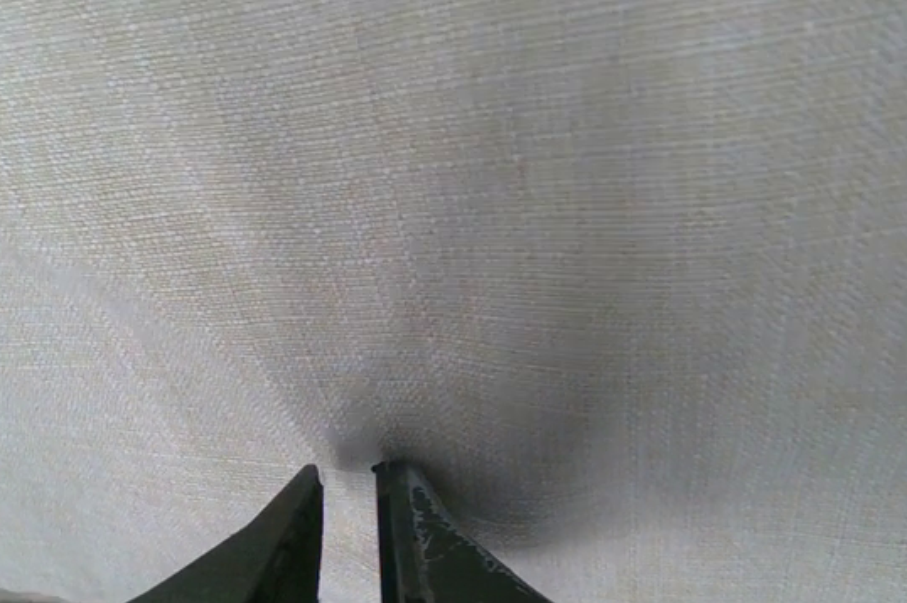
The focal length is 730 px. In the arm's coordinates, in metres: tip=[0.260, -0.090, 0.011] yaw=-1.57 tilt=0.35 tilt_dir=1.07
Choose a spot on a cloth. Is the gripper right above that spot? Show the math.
Cloth: at (520, 194)
Spot straight below the gripper: (368, 462)
Gap right in the image ≈ 0.025 m
Gap up in the image ≈ 0.064 m
Image right, in the arm's axes = (cos(yaw), sin(yaw)) = (cos(-1.57), sin(-1.57)) = (0.001, -1.000)
Image up, in the arm's axes = (-sin(yaw), cos(yaw)) = (1.000, 0.001)
Move = gap right · image right + gap up · image up = 0.025 · (0.001, -1.000) + 0.064 · (1.000, 0.001) = (0.064, -0.025) m
Goal = tip + move = (0.260, -0.090) + (0.064, -0.025) = (0.324, -0.115) m
Distance to move = √(0.064² + (-0.025)²) = 0.069 m
Lined up (within 0.02 m)? 0.069 ≥ 0.02, so no
